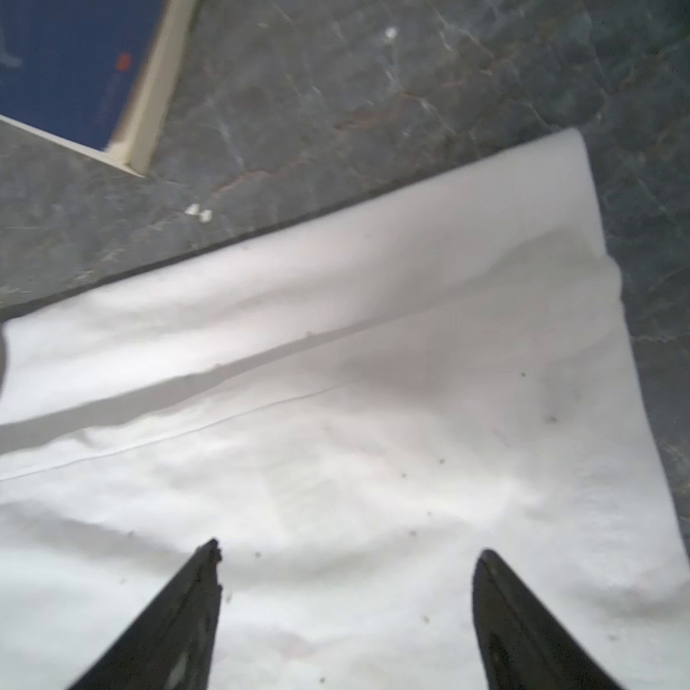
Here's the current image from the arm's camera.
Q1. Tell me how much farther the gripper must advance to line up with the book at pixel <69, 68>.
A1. Around 5.9 in

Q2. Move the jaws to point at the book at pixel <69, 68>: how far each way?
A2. Left by 4.9 in; up by 4.5 in

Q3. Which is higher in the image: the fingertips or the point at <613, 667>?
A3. The fingertips

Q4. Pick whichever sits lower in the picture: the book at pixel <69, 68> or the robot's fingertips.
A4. The robot's fingertips

